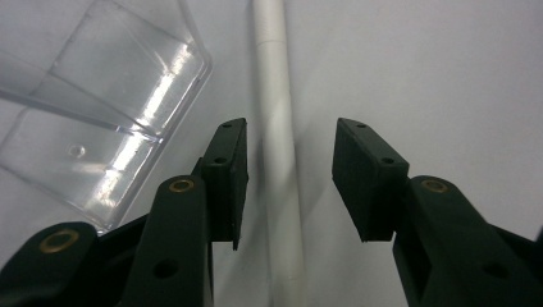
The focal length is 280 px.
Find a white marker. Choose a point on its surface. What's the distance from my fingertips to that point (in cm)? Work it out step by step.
Where the fingertips would meet: pixel (283, 141), depth ≈ 10.8 cm
White marker: pixel (278, 128), depth ≈ 11.2 cm
Forward = object depth − fingertip depth = 11.2 − 10.8 = 0.4 cm
Right of the fingertips ≈ -0.2 cm
Down from the fingertips ≈ -0.5 cm
Total distance = √(forward² + right² + down²) = √(0.4² + (-0.2)² + (-0.5)²) = 0.7 cm
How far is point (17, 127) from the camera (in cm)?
11.7
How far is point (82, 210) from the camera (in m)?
0.117
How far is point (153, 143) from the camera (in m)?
0.119
